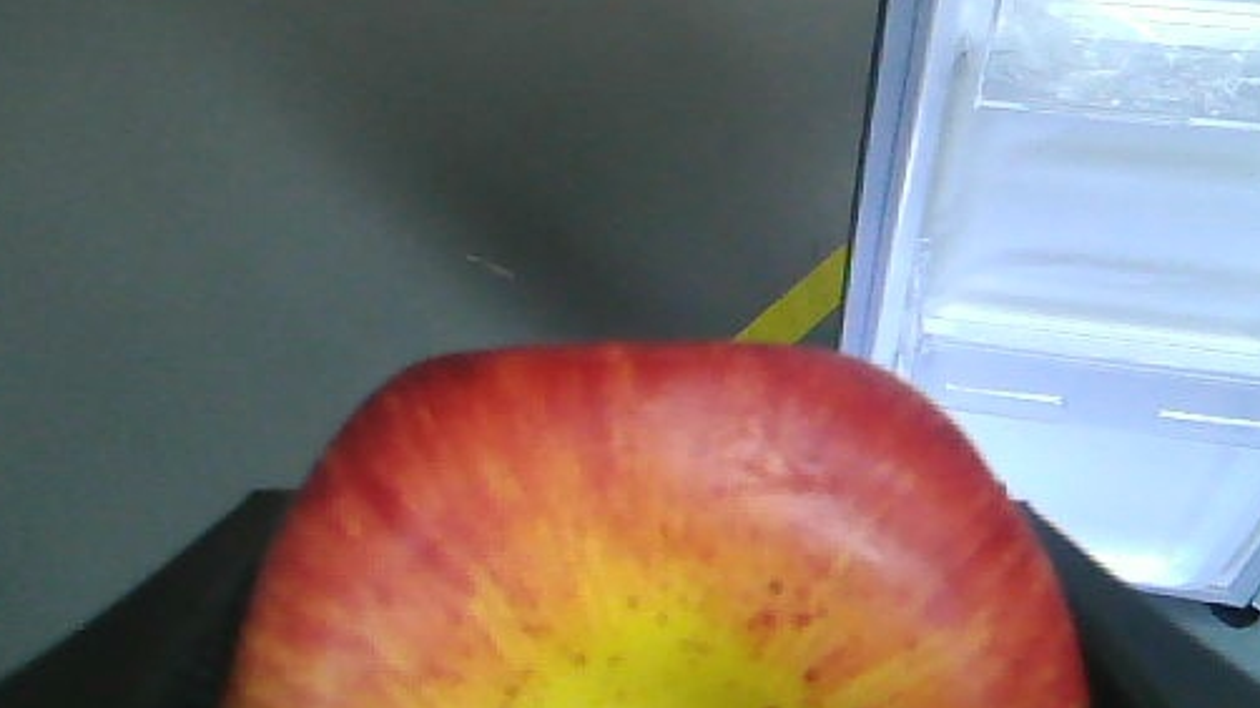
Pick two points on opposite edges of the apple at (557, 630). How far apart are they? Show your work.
Actual size ≈ 6.0 cm
Edges: (242, 630), (1073, 630)
Size in pixels = 1073 - 242 = 831 px
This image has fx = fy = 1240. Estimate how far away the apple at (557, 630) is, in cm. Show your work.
Depth = focal length × actual size / size in pixels = 1240 × 6.0 / 831 = 9.0 cm
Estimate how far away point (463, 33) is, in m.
1.728
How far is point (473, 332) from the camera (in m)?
1.396
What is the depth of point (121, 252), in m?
1.491
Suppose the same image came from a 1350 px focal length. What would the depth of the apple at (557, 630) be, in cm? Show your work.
Depth = focal length × actual size / size in pixels = 1350 × 6.0 / 831 = 9.7 cm
